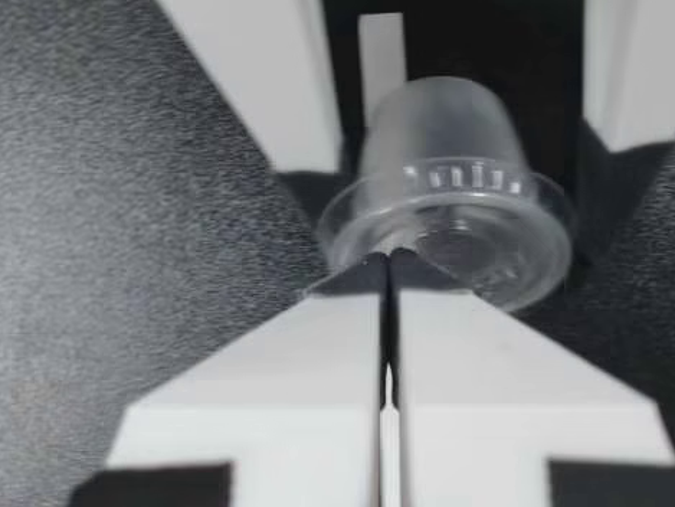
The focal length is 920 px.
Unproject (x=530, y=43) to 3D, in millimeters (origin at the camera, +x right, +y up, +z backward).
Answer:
(38, 42, -181)

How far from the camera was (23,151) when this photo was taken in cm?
19.0

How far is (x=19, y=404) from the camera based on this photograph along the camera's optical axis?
18.0cm

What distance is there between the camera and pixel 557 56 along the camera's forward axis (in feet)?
0.592

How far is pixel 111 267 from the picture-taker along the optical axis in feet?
0.597

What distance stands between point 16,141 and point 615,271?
123 millimetres

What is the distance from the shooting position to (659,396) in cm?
17.1

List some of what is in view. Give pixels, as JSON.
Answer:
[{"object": "lid", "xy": [461, 221]}]

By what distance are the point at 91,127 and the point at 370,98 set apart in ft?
0.188

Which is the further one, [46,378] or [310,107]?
[46,378]

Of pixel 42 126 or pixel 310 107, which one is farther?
pixel 42 126

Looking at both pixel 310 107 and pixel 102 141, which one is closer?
pixel 310 107

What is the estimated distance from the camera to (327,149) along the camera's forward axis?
13.3cm

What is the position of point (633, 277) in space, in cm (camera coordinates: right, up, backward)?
(5.7, -0.5, -17.4)

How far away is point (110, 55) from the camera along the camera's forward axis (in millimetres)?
192

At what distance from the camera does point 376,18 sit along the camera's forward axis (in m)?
0.185

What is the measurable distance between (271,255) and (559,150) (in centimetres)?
6.0

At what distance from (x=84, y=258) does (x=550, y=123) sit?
0.314 feet
